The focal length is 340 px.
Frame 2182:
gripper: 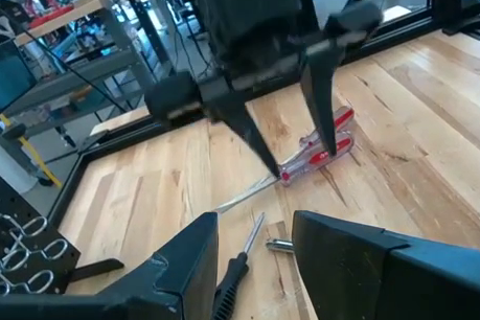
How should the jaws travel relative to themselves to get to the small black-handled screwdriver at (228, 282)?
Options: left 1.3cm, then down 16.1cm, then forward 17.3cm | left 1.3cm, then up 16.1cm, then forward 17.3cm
left 1.3cm, then down 16.1cm, then forward 17.3cm
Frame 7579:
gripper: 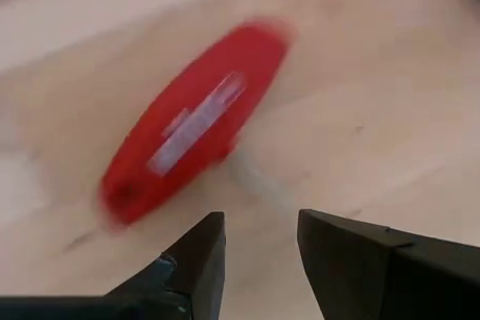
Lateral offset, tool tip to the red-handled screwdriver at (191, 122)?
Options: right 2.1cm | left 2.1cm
left 2.1cm
